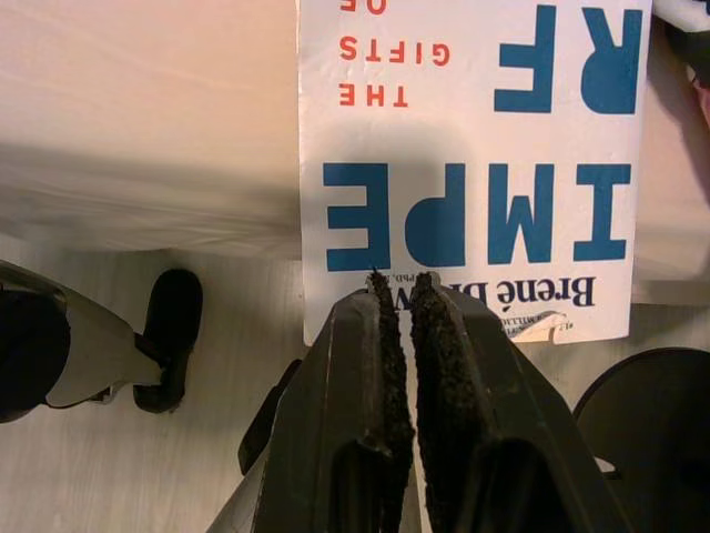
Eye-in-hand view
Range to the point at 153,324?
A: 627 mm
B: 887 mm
A

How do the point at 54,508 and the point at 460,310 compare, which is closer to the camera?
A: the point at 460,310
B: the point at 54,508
A

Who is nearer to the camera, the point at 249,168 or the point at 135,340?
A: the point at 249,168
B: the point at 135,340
A

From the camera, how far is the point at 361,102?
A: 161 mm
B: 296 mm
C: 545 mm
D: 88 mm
A

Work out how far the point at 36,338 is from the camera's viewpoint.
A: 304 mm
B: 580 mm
A

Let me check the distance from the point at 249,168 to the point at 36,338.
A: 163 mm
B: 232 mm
B

